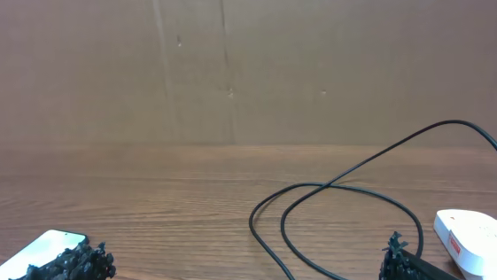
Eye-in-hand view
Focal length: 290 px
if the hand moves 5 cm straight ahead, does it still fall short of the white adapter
yes

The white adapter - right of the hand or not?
yes

